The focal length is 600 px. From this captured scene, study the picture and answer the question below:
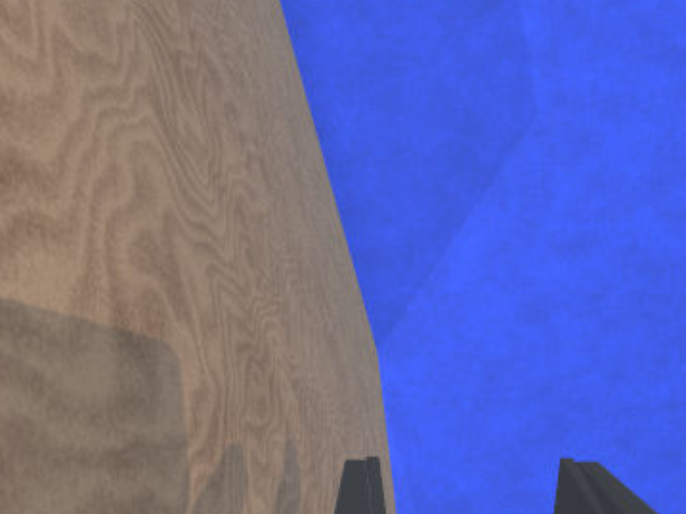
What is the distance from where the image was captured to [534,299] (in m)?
1.013

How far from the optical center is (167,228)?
0.176m

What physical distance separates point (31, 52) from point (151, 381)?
0.247ft

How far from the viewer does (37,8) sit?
13.4 cm

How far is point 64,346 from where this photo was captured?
108 millimetres

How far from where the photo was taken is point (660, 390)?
1.056 meters

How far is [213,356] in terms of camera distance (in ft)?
0.610

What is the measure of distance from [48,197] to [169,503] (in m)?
0.070

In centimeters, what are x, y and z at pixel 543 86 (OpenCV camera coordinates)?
(30.7, -25.9, 92.5)

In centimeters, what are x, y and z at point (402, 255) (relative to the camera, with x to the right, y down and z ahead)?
(9.9, -0.2, 99.4)

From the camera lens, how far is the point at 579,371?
1047 mm

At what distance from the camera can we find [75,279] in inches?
4.65

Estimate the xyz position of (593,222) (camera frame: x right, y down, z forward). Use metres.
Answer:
(0.409, -0.055, 0.978)

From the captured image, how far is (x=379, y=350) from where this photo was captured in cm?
103.9
